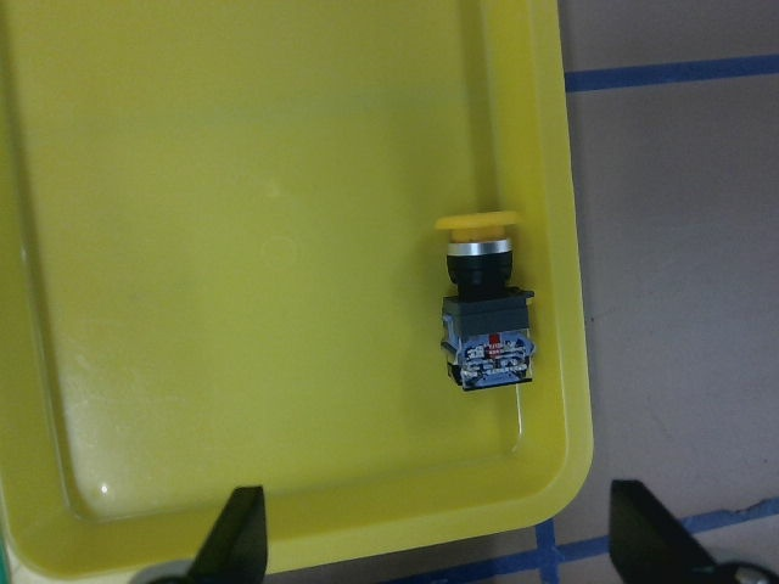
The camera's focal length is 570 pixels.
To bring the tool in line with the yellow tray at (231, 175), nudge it left.
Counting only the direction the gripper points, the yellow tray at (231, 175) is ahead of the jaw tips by 106 millimetres.
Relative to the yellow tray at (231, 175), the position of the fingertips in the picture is lower.
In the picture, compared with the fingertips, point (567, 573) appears lower.
